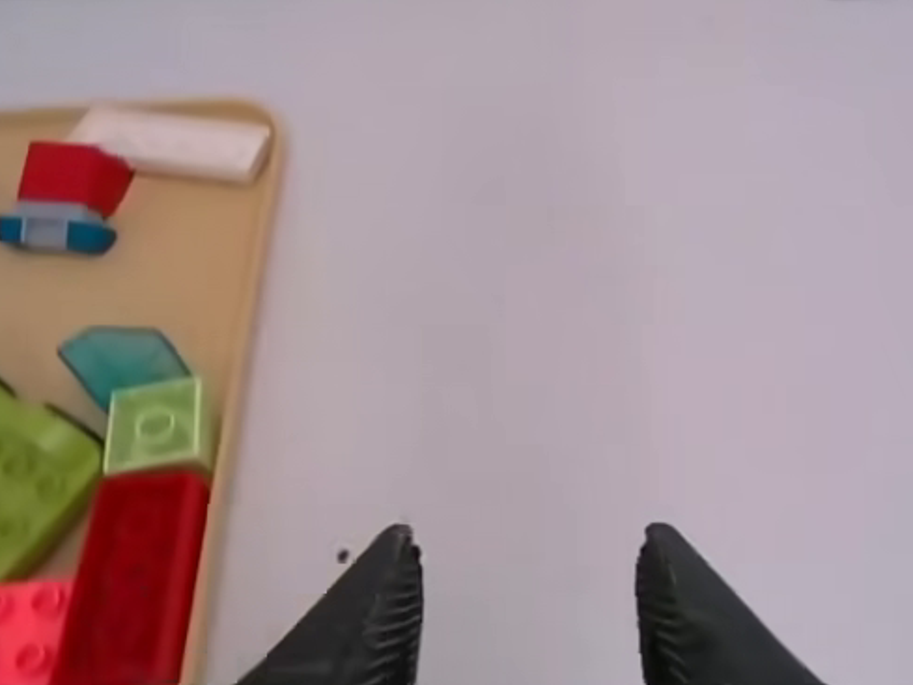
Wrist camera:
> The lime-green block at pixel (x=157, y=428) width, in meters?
0.035 m
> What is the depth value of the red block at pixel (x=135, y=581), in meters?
0.226 m
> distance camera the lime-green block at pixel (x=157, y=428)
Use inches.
10.1 in
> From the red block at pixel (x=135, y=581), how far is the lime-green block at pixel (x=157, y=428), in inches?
2.1 in
